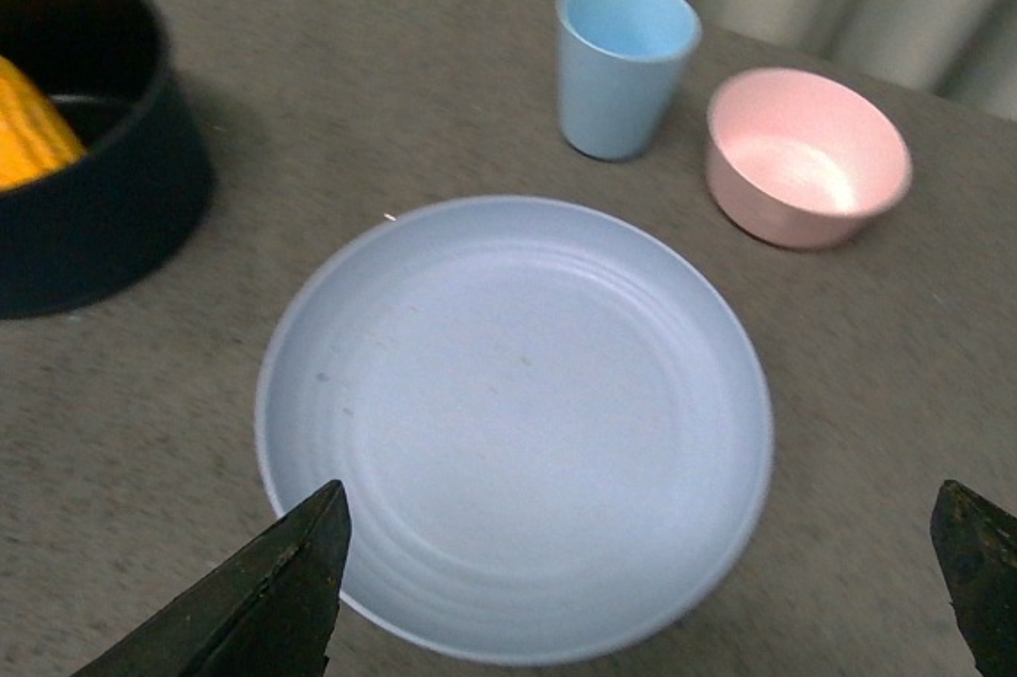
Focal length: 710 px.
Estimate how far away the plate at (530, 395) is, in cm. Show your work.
True size ≈ 21.5 cm
Edge pixels: (256, 430), (772, 430)
Size in the image = 772 - 256 = 516 px
Depth = focal length * true size / size in the image = 710 * 21.5 / 516 = 29.6 cm
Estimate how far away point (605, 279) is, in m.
0.37
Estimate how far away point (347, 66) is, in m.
0.45
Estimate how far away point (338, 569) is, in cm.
9.6
